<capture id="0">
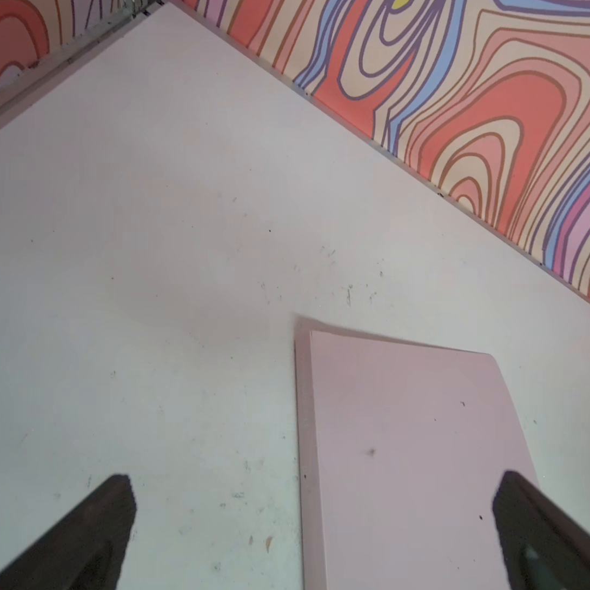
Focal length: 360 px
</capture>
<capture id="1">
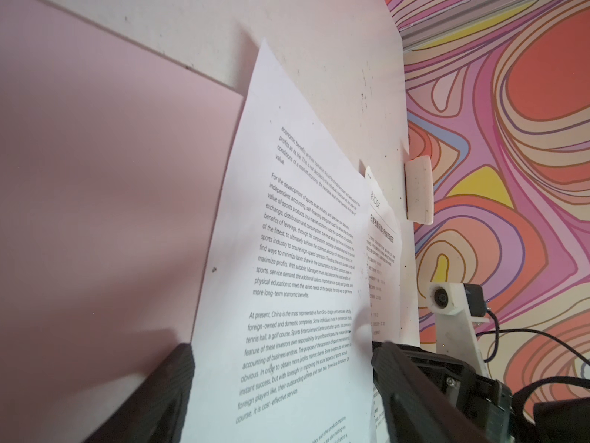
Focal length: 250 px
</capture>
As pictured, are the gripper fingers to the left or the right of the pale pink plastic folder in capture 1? right
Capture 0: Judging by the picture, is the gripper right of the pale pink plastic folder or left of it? left
